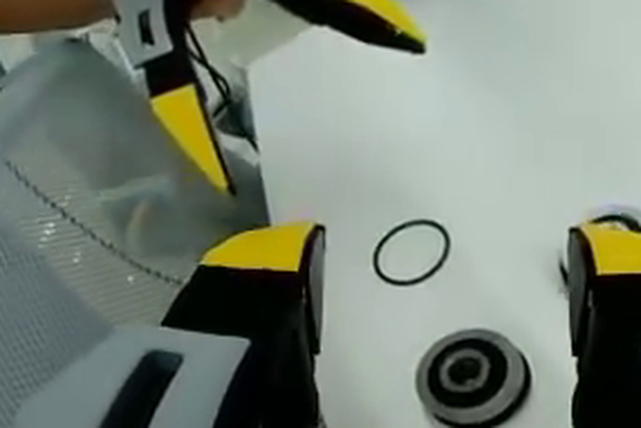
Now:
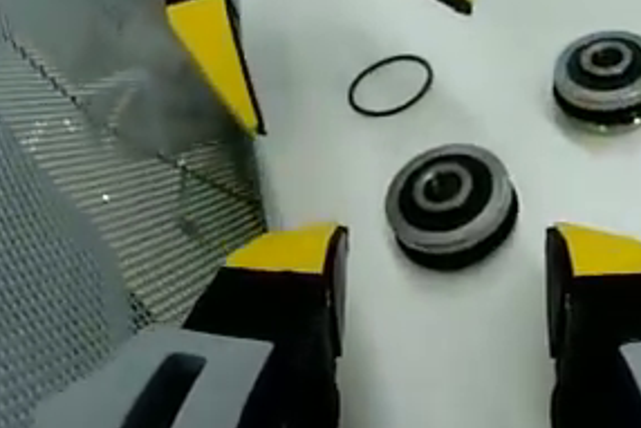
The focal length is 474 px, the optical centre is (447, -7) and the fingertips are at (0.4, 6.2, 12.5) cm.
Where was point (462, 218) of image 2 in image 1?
[484, 396]
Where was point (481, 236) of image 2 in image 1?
[501, 408]
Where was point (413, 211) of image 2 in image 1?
[441, 391]
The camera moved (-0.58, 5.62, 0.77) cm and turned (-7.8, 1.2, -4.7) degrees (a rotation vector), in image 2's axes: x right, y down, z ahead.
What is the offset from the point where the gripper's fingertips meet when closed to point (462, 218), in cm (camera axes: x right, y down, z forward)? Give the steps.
Match in image 1: (484, 396)
Lens distortion: too large to triangulate
Estimated depth ≈ 13.1 cm
Right of the camera ≈ 0.5 cm
Down from the camera ≈ 6.8 cm
From the fingertips = (right, down, depth) - fingertips = (0.5, 6.8, 13.1) - (0.4, 6.2, 12.5) = (0.1, 0.6, 0.6) cm
Would closing now pinch that exact spot? maybe
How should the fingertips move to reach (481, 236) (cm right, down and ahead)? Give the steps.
Match in image 1: (501, 408)
Lens distortion: too large to triangulate
Estimated depth ≈ 12.7 cm
Right of the camera ≈ 1.0 cm
Down from the camera ≈ 7.2 cm
From the fingertips = (right, down, depth) - fingertips = (1.0, 7.2, 12.7) - (0.4, 6.2, 12.5) = (0.6, 1.0, 0.2) cm
Would closing now pinch that exact spot? maybe
